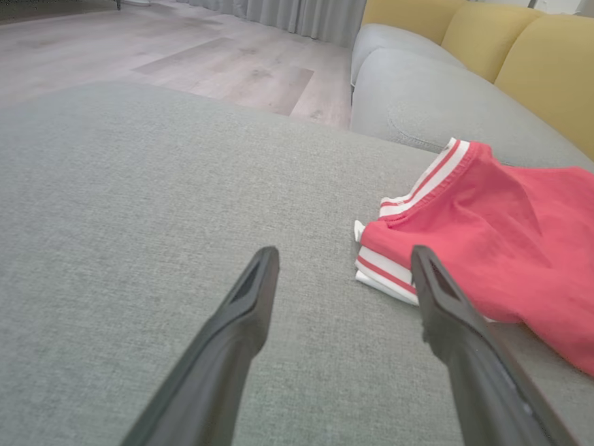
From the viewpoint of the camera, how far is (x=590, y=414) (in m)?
0.161

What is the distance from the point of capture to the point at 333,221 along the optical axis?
255mm

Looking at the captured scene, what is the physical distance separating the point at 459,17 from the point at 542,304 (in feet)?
8.690

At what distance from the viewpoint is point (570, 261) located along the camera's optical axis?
230mm

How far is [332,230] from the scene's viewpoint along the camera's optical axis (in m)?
0.247

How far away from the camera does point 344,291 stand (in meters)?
0.204

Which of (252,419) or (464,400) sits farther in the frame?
(252,419)

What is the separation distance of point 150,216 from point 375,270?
0.496ft

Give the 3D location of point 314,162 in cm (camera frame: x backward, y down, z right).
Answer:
(-32.8, -5.9, 1.8)

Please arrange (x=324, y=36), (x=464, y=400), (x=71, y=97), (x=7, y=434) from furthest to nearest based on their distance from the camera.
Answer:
(x=324, y=36), (x=71, y=97), (x=7, y=434), (x=464, y=400)

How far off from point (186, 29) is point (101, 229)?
2.722 m

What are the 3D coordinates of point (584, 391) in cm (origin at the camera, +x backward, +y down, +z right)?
(-17.0, 10.2, 17.2)

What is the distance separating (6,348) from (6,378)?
0.048ft

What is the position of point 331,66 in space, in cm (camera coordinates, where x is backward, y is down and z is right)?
(-248.7, -117.3, 26.4)

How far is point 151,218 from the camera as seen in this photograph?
0.231 metres

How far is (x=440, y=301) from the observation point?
0.249 feet

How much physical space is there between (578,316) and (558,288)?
21 mm

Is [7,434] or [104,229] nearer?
[7,434]

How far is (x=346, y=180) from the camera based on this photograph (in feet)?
1.011

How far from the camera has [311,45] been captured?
9.791 feet

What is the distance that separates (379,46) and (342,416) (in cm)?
171.5

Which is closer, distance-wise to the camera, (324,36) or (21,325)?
(21,325)

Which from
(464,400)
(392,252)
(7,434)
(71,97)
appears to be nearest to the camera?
(464,400)
